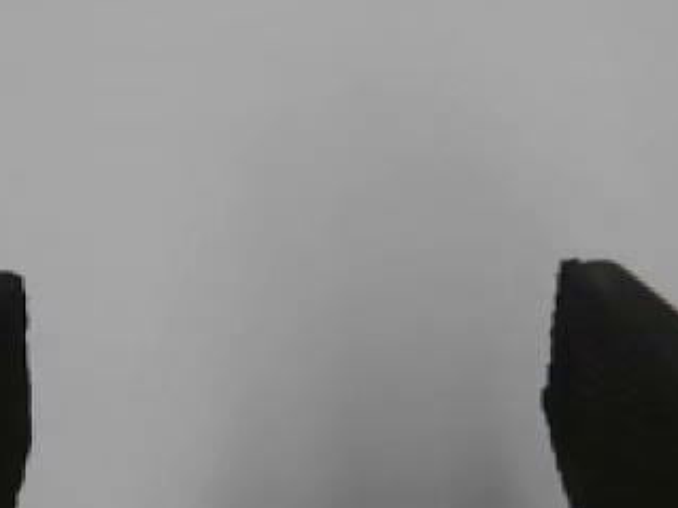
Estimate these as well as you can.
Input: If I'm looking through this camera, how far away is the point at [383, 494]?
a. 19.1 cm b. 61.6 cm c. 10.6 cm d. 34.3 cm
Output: d
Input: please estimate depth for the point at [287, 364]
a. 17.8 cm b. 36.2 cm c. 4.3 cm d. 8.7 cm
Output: b
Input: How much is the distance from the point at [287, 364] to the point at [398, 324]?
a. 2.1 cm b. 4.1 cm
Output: b
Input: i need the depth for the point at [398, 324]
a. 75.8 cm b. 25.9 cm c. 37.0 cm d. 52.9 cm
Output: c
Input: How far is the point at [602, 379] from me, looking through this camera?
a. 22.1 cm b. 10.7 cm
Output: b
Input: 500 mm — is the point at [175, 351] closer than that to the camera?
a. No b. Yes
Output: b
